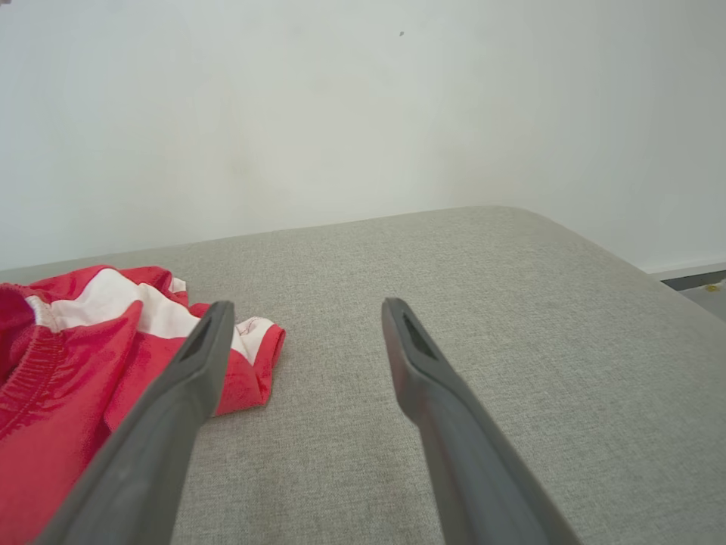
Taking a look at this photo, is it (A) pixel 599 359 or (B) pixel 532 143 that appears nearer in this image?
(A) pixel 599 359

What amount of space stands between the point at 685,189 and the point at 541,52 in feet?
1.328

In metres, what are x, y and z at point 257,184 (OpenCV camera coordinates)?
(-0.168, -0.140, 0.586)

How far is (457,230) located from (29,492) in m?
0.407

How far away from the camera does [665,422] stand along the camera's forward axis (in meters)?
0.200

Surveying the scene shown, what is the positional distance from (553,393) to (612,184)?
63.2 cm

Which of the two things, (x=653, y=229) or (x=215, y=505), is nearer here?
(x=215, y=505)

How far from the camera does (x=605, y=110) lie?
647 mm

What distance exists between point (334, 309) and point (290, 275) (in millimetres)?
71

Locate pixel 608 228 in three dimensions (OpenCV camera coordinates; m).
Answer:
(0.459, -0.080, 0.748)

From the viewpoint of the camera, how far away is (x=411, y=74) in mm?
570

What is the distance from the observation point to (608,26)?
593mm

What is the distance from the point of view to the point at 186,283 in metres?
0.326

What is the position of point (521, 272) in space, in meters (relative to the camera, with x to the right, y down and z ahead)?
(0.135, 0.001, 0.335)

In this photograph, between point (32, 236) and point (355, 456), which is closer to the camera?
point (355, 456)

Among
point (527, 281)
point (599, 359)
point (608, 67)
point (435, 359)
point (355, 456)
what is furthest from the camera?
point (608, 67)

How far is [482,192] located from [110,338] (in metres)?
0.616

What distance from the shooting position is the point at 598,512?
0.527 ft

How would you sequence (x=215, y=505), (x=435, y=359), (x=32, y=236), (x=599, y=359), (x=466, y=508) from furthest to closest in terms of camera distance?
(x=32, y=236) > (x=599, y=359) > (x=215, y=505) > (x=435, y=359) > (x=466, y=508)

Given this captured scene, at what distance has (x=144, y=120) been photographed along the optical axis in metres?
0.517

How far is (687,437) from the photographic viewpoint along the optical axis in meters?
0.193

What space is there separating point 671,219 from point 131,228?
0.987 m

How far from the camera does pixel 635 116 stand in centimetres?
66.2
